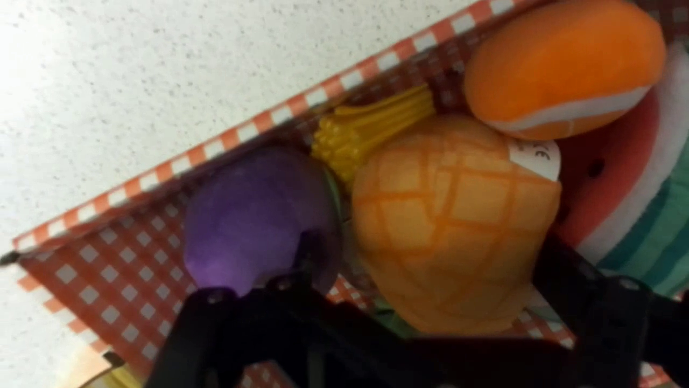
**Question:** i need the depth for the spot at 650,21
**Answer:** 0.121 m

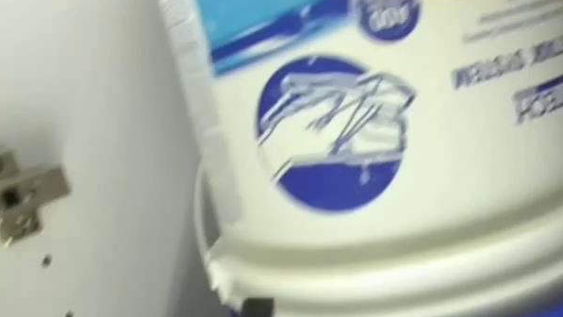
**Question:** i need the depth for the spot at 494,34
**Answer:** 0.239 m

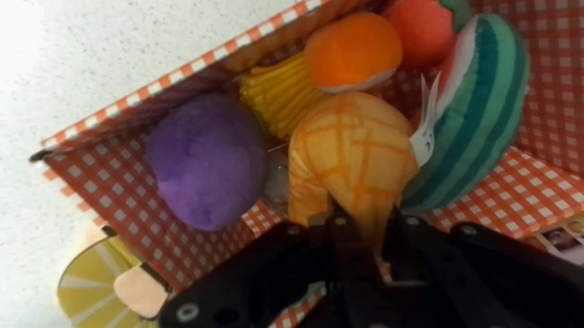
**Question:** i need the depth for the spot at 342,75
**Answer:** 0.165 m

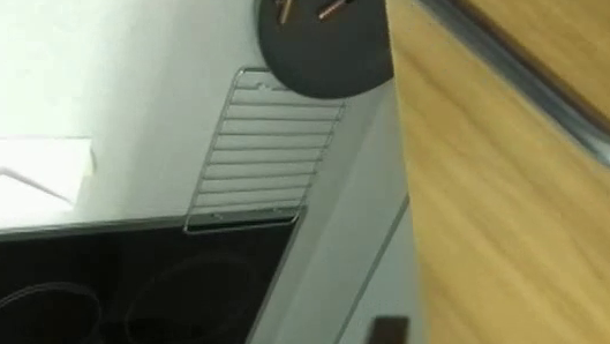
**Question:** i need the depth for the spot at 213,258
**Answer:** 1.146 m

